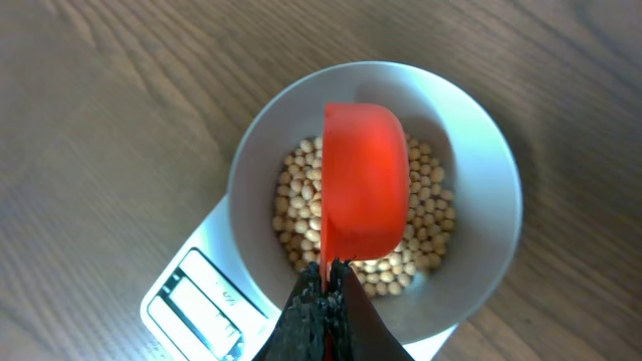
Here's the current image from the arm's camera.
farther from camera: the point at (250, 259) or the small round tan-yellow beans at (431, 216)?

the small round tan-yellow beans at (431, 216)

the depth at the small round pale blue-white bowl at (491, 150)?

13.4 cm

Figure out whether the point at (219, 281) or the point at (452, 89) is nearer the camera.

the point at (452, 89)

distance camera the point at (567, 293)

19.0 cm

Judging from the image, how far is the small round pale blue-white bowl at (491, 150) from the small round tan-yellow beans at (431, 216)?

4.5 cm

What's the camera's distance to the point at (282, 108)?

15.4 cm

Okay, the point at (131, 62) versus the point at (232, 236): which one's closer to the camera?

the point at (232, 236)

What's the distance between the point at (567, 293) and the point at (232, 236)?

19.3 cm

